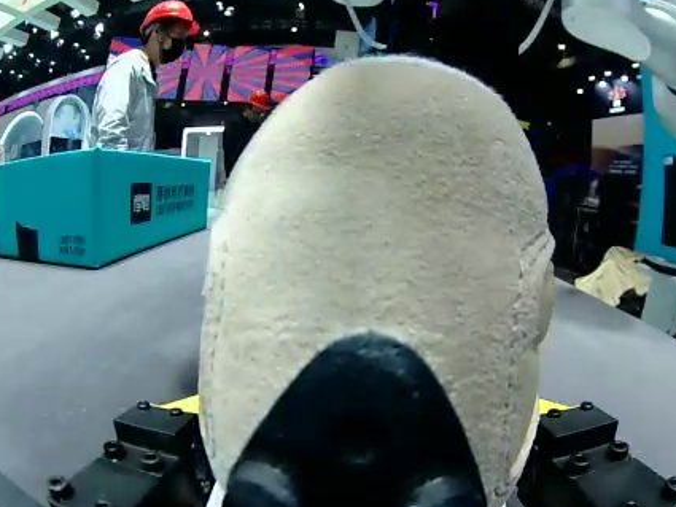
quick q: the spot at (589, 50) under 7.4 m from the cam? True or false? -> True.
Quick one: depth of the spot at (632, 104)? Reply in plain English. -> From where the picture was taken, the spot at (632, 104) is about 2.72 m away.
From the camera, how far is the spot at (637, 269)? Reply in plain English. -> The spot at (637, 269) has a depth from the camera of 1.48 m.
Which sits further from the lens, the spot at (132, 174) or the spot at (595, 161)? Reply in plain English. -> Of the two, the spot at (595, 161) and the spot at (132, 174), the farther is the spot at (595, 161).
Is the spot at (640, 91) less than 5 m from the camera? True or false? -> True.
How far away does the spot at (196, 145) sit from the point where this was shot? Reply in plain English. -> The camera is separated from the spot at (196, 145) by 4.85 m.
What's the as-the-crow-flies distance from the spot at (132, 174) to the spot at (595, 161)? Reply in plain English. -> The estimated distance from the spot at (595, 161) to the spot at (132, 174) is 4.95 m.
